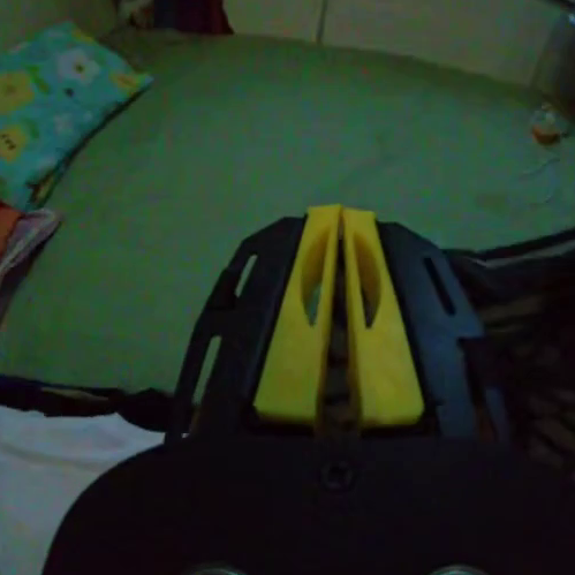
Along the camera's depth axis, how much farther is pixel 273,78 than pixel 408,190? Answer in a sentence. Along the optical axis, pixel 273,78 is offset behind pixel 408,190 by 10.2 in.
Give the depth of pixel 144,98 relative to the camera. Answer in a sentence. In this image, the depth of pixel 144,98 is roughly 37.9 in.
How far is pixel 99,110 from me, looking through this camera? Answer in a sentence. From the look of it, pixel 99,110 is 33.4 in from the camera.
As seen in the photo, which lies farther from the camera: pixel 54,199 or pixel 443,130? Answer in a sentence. Ranking pixel 54,199 and pixel 443,130 by depth, the farther comes out as pixel 443,130.
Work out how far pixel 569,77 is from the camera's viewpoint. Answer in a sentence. From the viewpoint of this photo, pixel 569,77 is 41.5 in away.
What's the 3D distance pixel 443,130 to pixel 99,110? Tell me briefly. Pixel 443,130 and pixel 99,110 are 45.1 in apart.
